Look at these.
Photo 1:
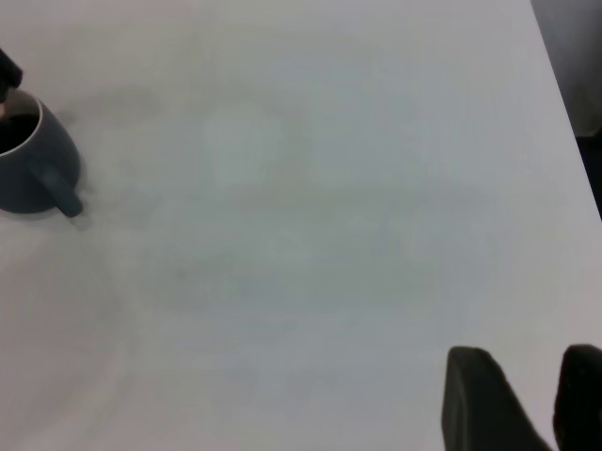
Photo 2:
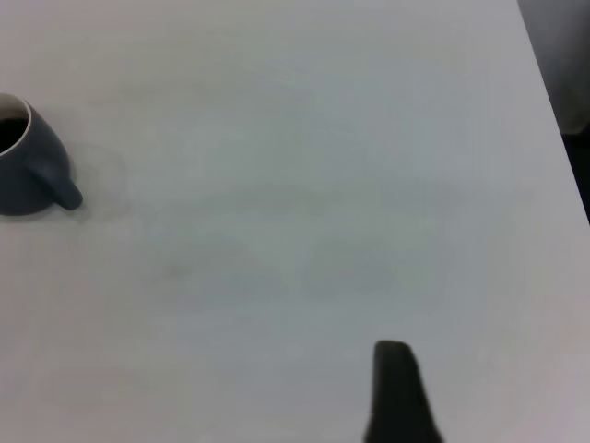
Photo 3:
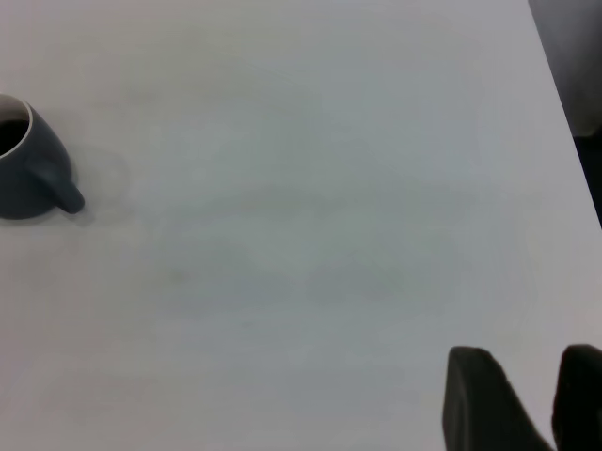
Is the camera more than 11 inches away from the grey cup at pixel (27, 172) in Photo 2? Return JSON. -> {"result": true}
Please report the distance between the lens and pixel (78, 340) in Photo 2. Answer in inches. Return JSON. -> {"result_in": 19.4}
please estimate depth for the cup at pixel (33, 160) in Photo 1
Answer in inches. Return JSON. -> {"result_in": 19.5}
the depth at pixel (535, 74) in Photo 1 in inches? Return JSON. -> {"result_in": 26.5}
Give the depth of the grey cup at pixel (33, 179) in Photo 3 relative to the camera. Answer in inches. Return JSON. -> {"result_in": 19.8}
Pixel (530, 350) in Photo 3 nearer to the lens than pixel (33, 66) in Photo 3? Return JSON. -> {"result": true}
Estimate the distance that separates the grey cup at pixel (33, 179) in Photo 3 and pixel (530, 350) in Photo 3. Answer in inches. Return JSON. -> {"result_in": 18.1}
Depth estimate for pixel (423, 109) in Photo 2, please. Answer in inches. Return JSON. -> {"result_in": 25.2}
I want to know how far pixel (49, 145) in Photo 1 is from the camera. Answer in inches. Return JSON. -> {"result_in": 20.1}
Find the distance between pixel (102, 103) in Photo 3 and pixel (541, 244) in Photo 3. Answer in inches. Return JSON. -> {"result_in": 18.8}
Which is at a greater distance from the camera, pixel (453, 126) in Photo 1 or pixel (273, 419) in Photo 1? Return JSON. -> {"result": "pixel (453, 126) in Photo 1"}
